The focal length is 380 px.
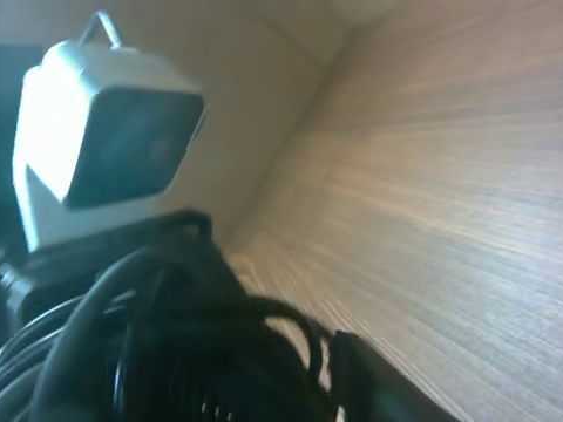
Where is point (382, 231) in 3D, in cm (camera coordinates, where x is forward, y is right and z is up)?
(46.2, 12.0, -2.4)

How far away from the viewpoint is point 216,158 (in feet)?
2.660

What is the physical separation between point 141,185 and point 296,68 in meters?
0.775

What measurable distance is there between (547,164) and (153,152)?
13.64 inches

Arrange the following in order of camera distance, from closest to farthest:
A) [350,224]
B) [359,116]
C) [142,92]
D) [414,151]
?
[142,92] < [414,151] < [350,224] < [359,116]

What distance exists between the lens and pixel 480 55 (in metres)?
0.475

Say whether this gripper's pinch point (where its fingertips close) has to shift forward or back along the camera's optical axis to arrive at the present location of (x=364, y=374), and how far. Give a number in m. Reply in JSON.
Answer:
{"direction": "back", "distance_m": 0.023}

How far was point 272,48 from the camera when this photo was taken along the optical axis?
0.802m

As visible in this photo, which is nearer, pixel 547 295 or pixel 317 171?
pixel 547 295

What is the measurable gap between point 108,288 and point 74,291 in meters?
0.015

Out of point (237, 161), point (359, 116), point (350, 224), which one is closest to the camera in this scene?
point (350, 224)

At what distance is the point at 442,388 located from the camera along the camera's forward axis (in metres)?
0.314

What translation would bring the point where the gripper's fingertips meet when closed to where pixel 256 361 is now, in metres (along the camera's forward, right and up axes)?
(0.014, 0.000, -0.009)

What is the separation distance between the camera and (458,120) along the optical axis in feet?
1.481

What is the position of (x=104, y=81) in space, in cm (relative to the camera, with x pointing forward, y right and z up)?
(8.8, -4.2, 3.1)

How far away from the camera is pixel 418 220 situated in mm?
424

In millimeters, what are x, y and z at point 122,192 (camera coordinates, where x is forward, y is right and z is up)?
(114, -49, 6)

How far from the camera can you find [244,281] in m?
0.699

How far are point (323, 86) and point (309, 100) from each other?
1.68 inches

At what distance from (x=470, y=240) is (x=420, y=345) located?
105 mm

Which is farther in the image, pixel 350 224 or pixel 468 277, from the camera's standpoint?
pixel 350 224

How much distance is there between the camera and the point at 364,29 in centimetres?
81.1

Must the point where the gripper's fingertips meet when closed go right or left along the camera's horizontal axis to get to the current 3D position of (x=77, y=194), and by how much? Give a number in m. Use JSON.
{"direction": "left", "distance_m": 0.050}

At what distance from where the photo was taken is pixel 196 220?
172 millimetres

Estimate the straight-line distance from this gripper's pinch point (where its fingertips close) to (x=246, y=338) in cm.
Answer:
1.9

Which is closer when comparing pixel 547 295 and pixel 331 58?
pixel 547 295

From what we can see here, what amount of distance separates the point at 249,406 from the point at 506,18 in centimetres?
53.9
